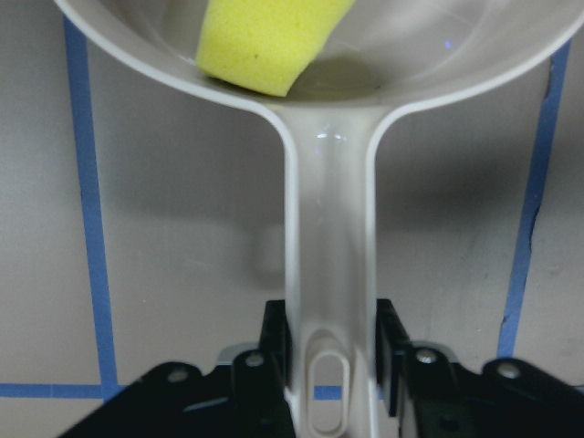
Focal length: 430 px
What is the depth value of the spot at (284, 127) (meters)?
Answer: 0.149
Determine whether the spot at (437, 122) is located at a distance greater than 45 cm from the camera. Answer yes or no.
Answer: No.
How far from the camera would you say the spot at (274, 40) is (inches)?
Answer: 6.3
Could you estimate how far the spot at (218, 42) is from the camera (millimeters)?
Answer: 160
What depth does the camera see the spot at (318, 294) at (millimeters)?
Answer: 155
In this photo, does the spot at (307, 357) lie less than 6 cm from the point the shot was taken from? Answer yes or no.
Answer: No.
